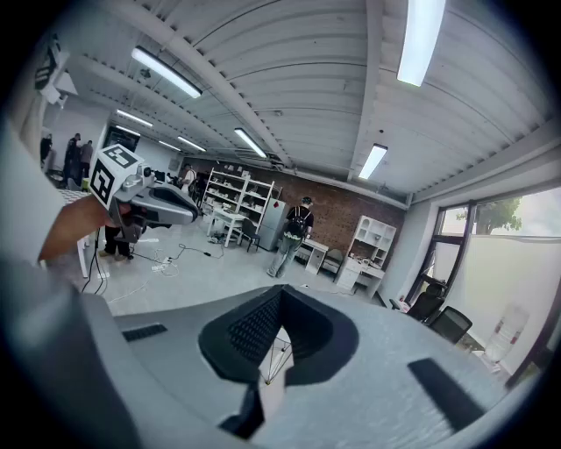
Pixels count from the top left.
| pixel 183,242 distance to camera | 242.6 cm |
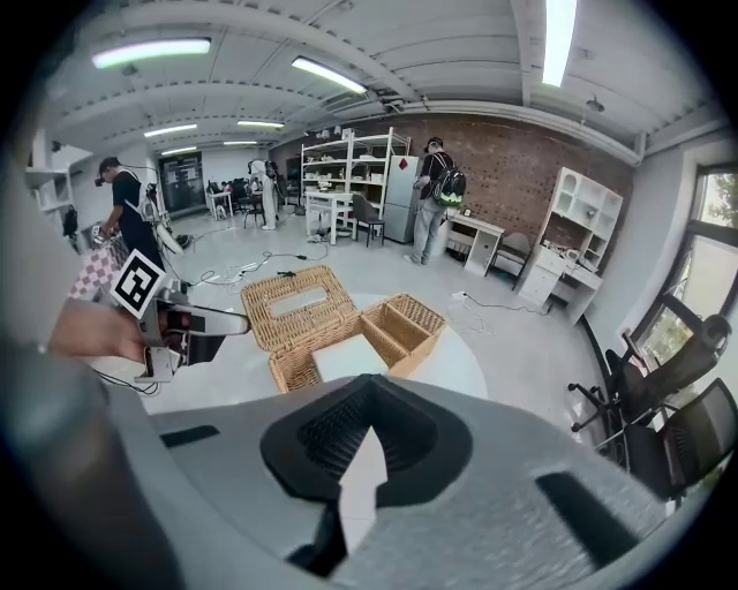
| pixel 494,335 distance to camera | 135.9 cm |
